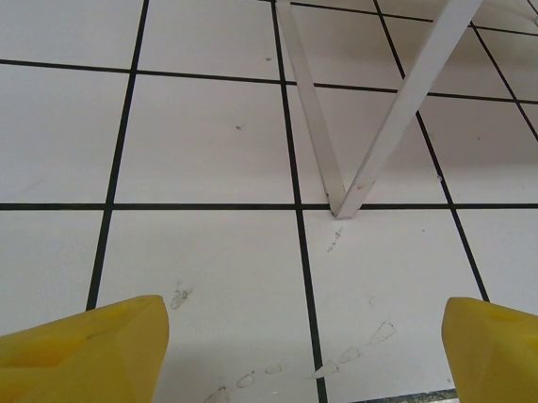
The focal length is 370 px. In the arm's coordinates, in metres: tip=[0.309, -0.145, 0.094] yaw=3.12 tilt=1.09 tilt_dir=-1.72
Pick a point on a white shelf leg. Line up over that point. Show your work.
White shelf leg: at (316, 139)
Where the gripper would land: (259, 368)
Offset right in the picture ≈ 0.028 m
Offset up in the picture ≈ 0.134 m
Picture right, in the arm's axes = (cos(yaw), sin(yaw)) = (cos(3.12), sin(3.12)) = (-1.000, 0.022)
Picture up, in the arm's axes = (-sin(yaw), cos(yaw)) = (-0.022, -1.000)
Move = offset right × picture right + offset up × picture up = 0.028 × (-1.000, 0.022) + 0.134 × (-0.022, -1.000) = (-0.031, -0.133) m
Goal = tip + move = (0.309, -0.145) + (-0.031, -0.133) = (0.278, -0.278) m
Length of the move = √((-0.031)² + (-0.133)²) = 0.137 m
Lined up to begin with (within 0.02 m)? 0.137 ≥ 0.02, so no
